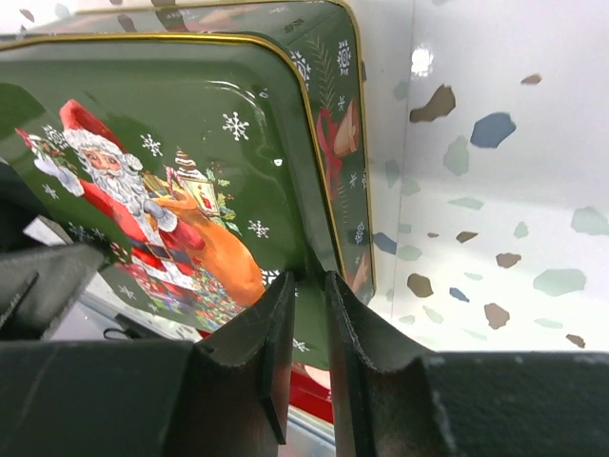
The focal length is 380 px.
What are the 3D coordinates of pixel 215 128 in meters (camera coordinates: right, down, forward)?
(-0.027, -0.030, 0.105)

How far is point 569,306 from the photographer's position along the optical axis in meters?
0.166

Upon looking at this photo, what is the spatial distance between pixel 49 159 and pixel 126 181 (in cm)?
4.6

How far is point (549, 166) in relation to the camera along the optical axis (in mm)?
130

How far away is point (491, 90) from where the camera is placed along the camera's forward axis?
12.3cm

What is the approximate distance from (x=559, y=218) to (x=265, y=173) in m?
0.113

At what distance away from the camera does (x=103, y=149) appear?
0.445 ft

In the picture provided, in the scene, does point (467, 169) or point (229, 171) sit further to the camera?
point (467, 169)

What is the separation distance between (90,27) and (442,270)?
0.187 meters

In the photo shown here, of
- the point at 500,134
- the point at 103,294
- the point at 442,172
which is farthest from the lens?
the point at 103,294

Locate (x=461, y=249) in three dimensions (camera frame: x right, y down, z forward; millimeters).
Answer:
(70, 7, 175)

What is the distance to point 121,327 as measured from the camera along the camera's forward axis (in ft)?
2.096

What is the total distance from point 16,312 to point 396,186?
0.690 feet

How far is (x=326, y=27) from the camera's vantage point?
0.378 ft

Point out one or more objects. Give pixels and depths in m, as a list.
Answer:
- lid [144,171]: 0.135 m

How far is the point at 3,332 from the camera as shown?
0.200 m

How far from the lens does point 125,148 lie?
0.129m

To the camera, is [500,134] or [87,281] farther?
[87,281]
